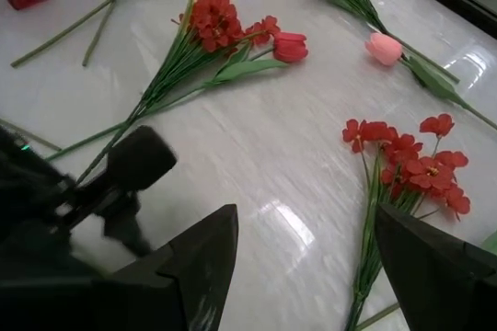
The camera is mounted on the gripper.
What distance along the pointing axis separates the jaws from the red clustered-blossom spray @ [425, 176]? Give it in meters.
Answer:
0.176 m or so.
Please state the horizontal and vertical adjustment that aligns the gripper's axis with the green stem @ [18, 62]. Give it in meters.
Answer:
To line the gripper up with the green stem @ [18, 62] in its own frame, it should move 0.334 m to the left and 0.048 m up.
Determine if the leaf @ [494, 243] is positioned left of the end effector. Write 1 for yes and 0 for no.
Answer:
0
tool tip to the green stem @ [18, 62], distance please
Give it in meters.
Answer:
It measures 0.444 m.
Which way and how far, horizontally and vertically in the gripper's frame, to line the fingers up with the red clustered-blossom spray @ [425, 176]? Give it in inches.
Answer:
It's 5.3 in to the right and 2.2 in down in the gripper's frame.
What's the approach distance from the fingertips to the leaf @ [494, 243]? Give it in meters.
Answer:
Still 0.149 m.
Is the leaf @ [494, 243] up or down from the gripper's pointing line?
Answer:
For pointing at the leaf @ [494, 243], the required vertical shift in the gripper frame is down.
